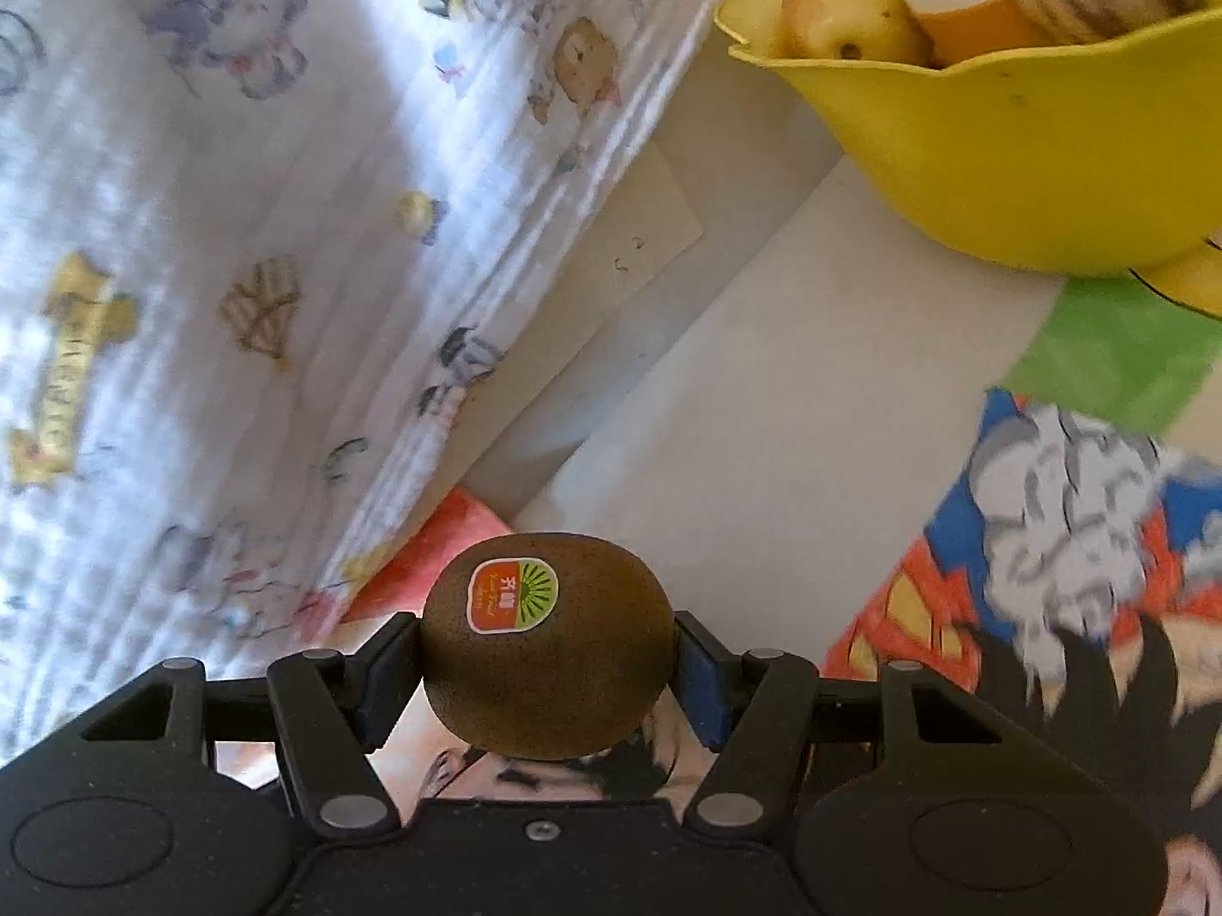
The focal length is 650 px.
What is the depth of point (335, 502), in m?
0.209
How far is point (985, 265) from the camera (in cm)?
17.1
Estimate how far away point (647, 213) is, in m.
0.235
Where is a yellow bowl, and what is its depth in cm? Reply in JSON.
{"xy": [1024, 177], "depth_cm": 11.6}
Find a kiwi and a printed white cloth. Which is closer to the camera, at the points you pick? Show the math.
Kiwi: at (557, 668), depth: about 11.3 cm
Printed white cloth: at (214, 180), depth: about 14.9 cm
Compare the depths: 11.3 < 14.9
Closer: kiwi
